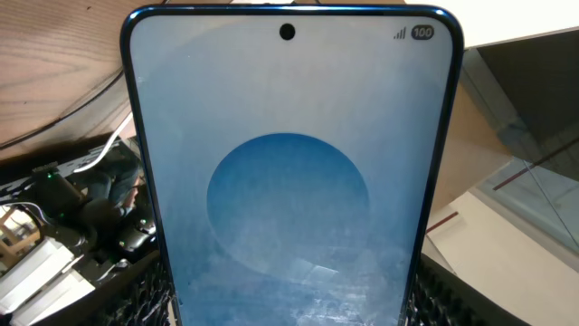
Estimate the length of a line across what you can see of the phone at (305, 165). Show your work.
Real size ≈ 7.4 cm
Edge pixels: (145, 165), (438, 165)
Apparent size = 438 - 145 = 293 px
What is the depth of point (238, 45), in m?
0.064
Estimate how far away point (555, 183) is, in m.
2.380
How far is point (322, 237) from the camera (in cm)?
8.1
